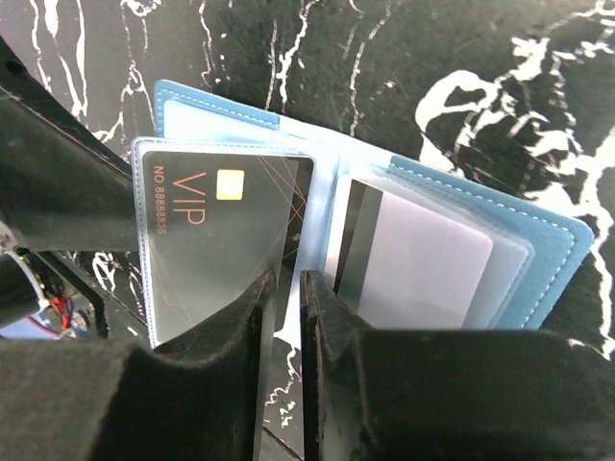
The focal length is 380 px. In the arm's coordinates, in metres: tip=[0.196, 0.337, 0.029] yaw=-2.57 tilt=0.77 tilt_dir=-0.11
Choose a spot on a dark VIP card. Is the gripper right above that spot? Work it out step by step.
Dark VIP card: at (225, 211)
Where the gripper would land: (287, 276)
Gap right in the image ≈ -0.010 m
Gap up in the image ≈ 0.031 m
Image right, in the arm's axes = (cos(yaw), sin(yaw)) = (cos(-2.57), sin(-2.57)) = (-0.841, -0.541)
Image up, in the arm's axes = (-sin(yaw), cos(yaw)) = (0.541, -0.841)
Move = gap right × image right + gap up × image up = -0.010 × (-0.841, -0.541) + 0.031 × (0.541, -0.841) = (0.025, -0.021) m
Goal = tip + move = (0.196, 0.337) + (0.025, -0.021) = (0.221, 0.316) m
Length of the move = √(0.025² + (-0.021)²) = 0.033 m
Lined up (within 0.02 m)? 0.033 ≥ 0.02, so no
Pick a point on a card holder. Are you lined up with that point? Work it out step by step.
Card holder: at (541, 245)
Where the gripper would land: (287, 276)
Gap right in the image ≈ 0.080 m
Gap up in the image ≈ 0.033 m
Image right, in the arm's axes = (cos(yaw), sin(yaw)) = (cos(-2.57), sin(-2.57)) = (-0.841, -0.541)
Image up, in the arm's axes = (-sin(yaw), cos(yaw)) = (0.541, -0.841)
Move = gap right × image right + gap up × image up = 0.080 × (-0.841, -0.541) + 0.033 × (0.541, -0.841) = (-0.049, -0.071) m
Goal = tip + move = (0.196, 0.337) + (-0.049, -0.071) = (0.147, 0.266) m
Length of the move = √((-0.049)² + (-0.071)²) = 0.086 m
Lined up (within 0.02 m)? 0.086 ≥ 0.02, so no
